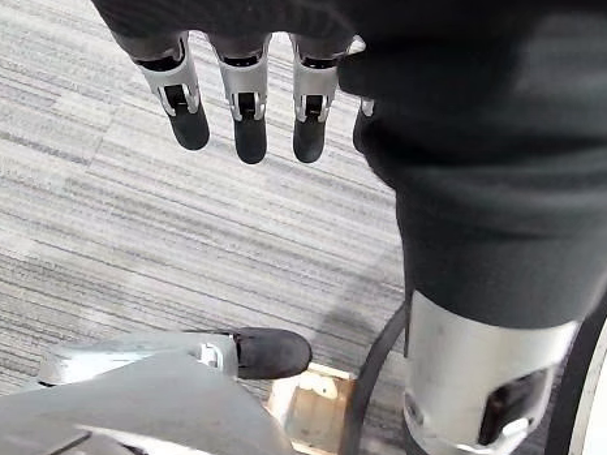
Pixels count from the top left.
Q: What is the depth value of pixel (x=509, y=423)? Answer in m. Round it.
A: 0.07 m.
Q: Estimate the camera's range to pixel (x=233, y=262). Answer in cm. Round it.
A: 56 cm.
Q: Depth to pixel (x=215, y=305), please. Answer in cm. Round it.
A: 54 cm.
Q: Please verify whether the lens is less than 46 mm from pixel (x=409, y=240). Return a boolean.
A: False
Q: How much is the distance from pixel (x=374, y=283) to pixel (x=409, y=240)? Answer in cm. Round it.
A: 54 cm.
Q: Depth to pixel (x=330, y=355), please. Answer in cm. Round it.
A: 54 cm.
